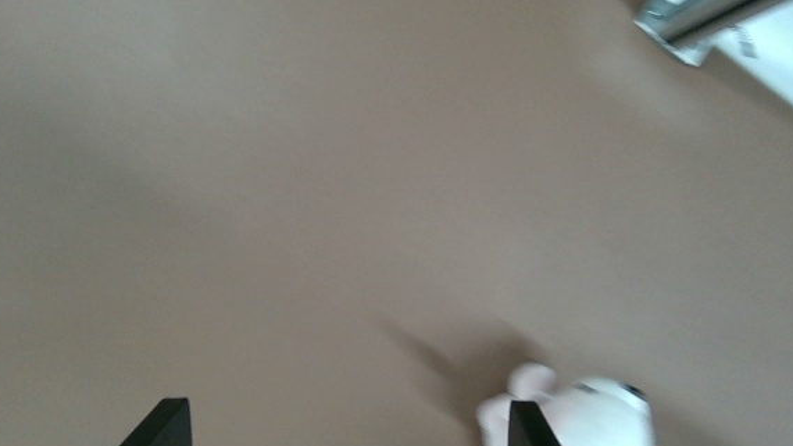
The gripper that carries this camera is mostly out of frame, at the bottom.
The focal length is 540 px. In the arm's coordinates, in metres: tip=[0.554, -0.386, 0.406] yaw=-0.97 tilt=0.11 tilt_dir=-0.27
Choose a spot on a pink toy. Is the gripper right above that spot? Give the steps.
Pink toy: at (599, 417)
Spot straight below the gripper: (341, 282)
Error right in the picture ≈ 0.205 m
Error up in the picture ≈ -0.099 m
Picture right, in the arm's axes = (cos(yaw), sin(yaw)) = (cos(-0.97), sin(-0.97)) = (0.565, -0.825)
Picture up, in the arm's axes = (-sin(yaw), cos(yaw)) = (0.825, 0.565)
Move = error right · picture right + error up · picture up = 0.205 · (0.565, -0.825) + (-0.099) · (0.825, 0.565) = (0.034, -0.225) m
Target = tip + move = (0.554, -0.386) + (0.034, -0.225) = (0.588, -0.611) m
Length of the move = √(0.034² + (-0.225)²) = 0.228 m
Lined up (within 0.02 m)? 0.228 ≥ 0.02, so no
